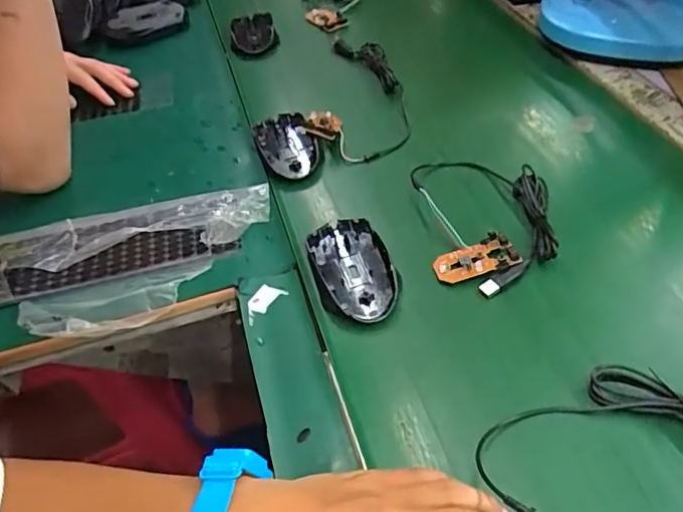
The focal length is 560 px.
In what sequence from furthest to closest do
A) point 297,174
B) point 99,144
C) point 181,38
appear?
point 181,38 → point 99,144 → point 297,174

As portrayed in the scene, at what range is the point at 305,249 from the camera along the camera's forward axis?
0.50 m

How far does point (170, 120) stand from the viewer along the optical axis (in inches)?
25.83

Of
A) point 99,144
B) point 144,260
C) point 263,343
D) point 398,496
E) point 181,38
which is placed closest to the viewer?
point 398,496

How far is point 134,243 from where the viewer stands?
507mm

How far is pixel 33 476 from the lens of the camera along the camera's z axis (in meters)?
0.35

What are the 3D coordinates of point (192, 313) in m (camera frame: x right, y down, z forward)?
(-0.124, 0.048, 0.475)

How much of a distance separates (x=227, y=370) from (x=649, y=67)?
60.2cm

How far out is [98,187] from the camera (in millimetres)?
600

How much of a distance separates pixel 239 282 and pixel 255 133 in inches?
8.88

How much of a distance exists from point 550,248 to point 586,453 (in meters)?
0.17

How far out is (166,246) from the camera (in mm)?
501

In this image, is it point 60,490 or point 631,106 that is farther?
point 631,106

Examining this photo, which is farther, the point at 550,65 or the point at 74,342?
the point at 550,65

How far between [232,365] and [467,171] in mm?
309

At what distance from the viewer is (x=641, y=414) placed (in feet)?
1.17

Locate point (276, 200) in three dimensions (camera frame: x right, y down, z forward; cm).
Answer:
(-6.3, -5.5, 55.4)

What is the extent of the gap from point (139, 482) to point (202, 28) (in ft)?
2.27

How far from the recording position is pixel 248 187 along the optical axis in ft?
1.79

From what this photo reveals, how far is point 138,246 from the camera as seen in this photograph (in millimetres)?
505

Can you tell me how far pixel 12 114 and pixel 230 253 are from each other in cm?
21.7

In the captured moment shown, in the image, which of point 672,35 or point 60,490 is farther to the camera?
point 672,35

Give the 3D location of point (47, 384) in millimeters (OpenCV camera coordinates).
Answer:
(-420, 184, 829)
